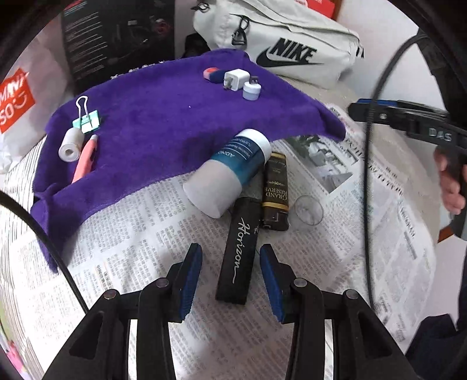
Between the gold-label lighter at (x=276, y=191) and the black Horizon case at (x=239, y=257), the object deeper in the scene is the gold-label lighter.
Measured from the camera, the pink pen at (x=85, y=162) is 13.1 cm away.
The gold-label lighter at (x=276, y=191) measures 2.2 cm across.
